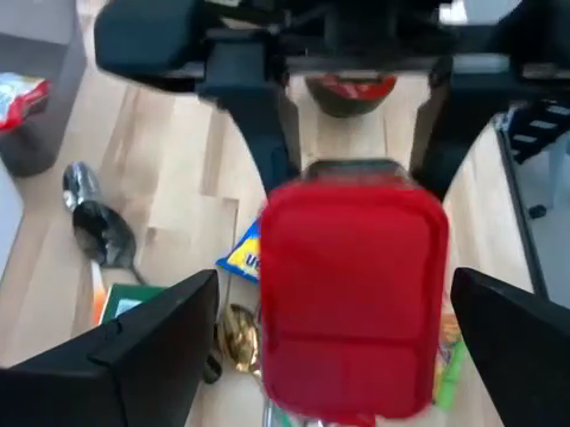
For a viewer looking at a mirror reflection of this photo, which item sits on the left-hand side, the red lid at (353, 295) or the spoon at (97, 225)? the red lid
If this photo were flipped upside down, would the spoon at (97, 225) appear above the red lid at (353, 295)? no
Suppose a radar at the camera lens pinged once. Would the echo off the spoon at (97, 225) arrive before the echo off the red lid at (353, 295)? no
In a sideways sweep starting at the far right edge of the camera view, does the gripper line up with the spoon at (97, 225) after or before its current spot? after
